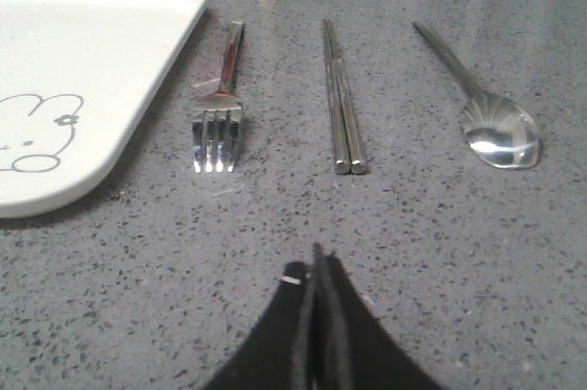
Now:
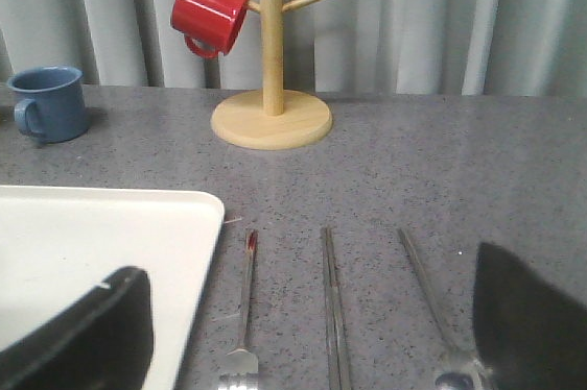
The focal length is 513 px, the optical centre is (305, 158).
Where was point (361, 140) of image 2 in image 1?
out of view
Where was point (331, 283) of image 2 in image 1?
[334, 57]
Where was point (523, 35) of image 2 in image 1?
out of view
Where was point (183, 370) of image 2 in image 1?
[149, 122]
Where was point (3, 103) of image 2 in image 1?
out of view
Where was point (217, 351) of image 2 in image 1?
[193, 108]
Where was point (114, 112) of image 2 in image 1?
out of view
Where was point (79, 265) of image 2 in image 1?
[29, 43]
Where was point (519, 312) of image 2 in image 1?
on the gripper
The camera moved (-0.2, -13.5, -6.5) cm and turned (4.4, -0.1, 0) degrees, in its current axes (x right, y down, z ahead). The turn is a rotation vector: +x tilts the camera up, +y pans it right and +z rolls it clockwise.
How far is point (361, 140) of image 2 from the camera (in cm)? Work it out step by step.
Same point in image 1: out of view, so can't triangulate
Estimated depth: about 59.8 cm
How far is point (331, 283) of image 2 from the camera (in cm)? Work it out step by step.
Same point in image 1: (334, 57)
Lens distortion: small
Without the rotation = (334, 57) rotated by (-4.4, 0.1, 0) degrees = (335, 97)
Parallax in y = 97 - 283 = -186 px
Pixels from centre = 97 - 158 = -61 px
Depth = (focal length * move down - pixels from centre * move ahead) / parallax = (513 * (-13.5) - (-61) * (-6.5)) / (-186) = (-6925.5 - 396.5) / (-186) = -7322 / (-186) = 39.4 cm
